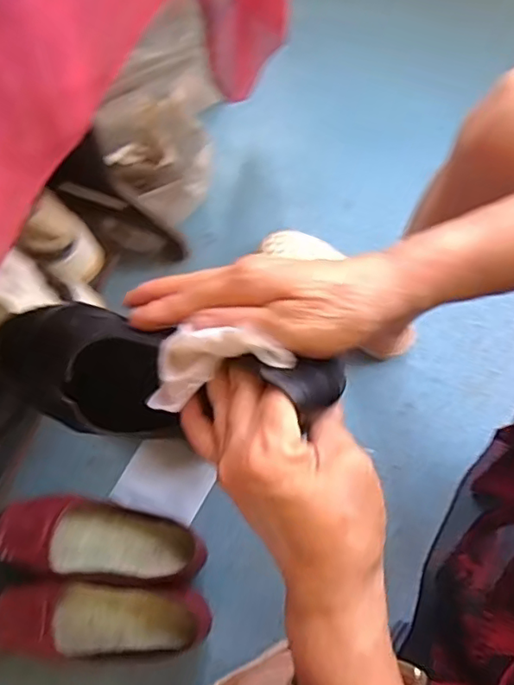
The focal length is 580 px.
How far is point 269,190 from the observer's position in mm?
899

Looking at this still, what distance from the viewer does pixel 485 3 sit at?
3.305 feet

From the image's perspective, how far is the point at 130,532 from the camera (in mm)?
675

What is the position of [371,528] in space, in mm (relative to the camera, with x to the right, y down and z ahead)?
(50, 81, 261)

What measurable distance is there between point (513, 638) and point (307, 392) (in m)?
0.28

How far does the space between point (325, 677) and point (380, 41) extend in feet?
3.27

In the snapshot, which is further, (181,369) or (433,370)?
(433,370)

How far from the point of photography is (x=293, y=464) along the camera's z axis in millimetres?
260

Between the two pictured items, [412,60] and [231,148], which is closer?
[231,148]

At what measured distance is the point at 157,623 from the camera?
64.9 cm

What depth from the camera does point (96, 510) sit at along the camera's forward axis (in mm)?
670

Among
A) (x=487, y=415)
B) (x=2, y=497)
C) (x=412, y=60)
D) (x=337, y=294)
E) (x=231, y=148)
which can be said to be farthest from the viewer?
(x=412, y=60)

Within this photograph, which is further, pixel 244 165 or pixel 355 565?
pixel 244 165

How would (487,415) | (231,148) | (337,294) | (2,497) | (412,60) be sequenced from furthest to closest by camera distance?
(412,60)
(231,148)
(487,415)
(2,497)
(337,294)

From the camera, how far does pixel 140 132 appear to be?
81.9 centimetres

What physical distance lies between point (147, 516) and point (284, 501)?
0.47 meters

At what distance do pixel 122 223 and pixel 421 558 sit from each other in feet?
1.83

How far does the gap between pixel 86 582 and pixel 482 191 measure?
1.827 ft

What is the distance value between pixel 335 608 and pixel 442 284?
163 mm

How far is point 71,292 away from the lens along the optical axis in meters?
0.69

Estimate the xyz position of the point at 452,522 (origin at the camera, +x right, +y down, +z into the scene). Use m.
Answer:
(0.218, 0.200, 0.667)

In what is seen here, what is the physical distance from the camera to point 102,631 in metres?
0.64

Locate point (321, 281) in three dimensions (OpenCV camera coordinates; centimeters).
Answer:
(3.2, -3.1, 28.9)
